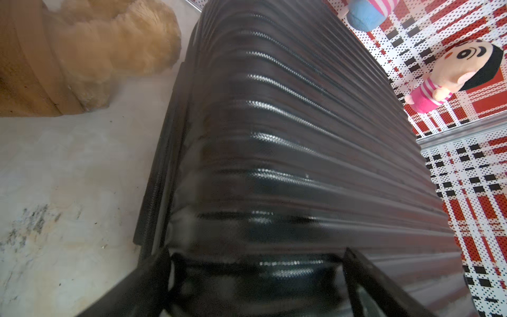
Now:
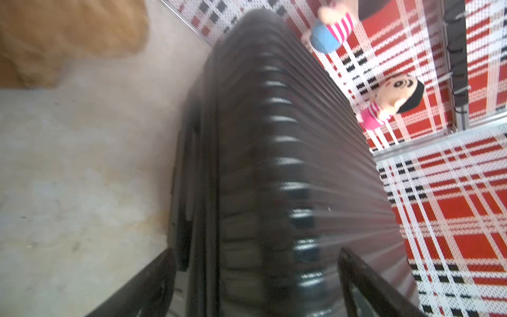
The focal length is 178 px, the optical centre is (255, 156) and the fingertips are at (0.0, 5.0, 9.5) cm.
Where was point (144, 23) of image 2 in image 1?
[176, 35]
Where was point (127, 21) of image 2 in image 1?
[159, 36]
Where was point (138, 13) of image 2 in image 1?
[169, 26]
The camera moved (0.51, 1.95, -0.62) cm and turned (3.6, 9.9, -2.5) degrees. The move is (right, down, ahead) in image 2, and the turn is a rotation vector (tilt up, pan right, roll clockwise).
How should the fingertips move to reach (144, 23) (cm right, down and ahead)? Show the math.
In image 1: (176, 35)
Lens distortion: small
With the camera's turn undone = (176, 35) rotated by (-3.6, -9.9, 2.5) degrees = (146, 36)
Shift in y = 36 − 23 = 13 px
Pixels from centre = 36 − 156 = -120 px
Depth = (focal length × move down − pixels from centre × move ahead) / shift = (178 × 1.95 − (-120) × (-0.62)) / 13 = (347.1 − 74.4) / 13 = 272.7 / 13 = 21.0 cm
Right of the camera ≈ -13.1 cm
Down from the camera ≈ -14.8 cm
From the fingertips = (right, down, depth) − fingertips = (-13.1, -14.8, 21.0) − (0.0, 5.0, 9.5) = (-13.1, -19.8, 11.5) cm
Between the fingers? no
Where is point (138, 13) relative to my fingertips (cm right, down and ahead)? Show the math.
In image 1: (169, 26)
Lens distortion: small
With the camera's turn undone = (169, 26) rotated by (-3.6, -9.9, 2.5) degrees = (139, 26)
Shift in y = 26 − 13 = 13 px
Pixels from centre = 26 − 156 = -130 px
Depth = (focal length × move down − pixels from centre × move ahead) / shift = (178 × 1.95 − (-130) × (-0.62)) / 13 = (347.1 − 80.6) / 13 = 266.5 / 13 = 20.5 cm
Right of the camera ≈ -13.5 cm
Down from the camera ≈ -15.5 cm
From the fingertips = (right, down, depth) − fingertips = (-13.5, -15.5, 20.5) − (0.0, 5.0, 9.5) = (-13.5, -20.5, 11.0) cm
Between the fingers? no
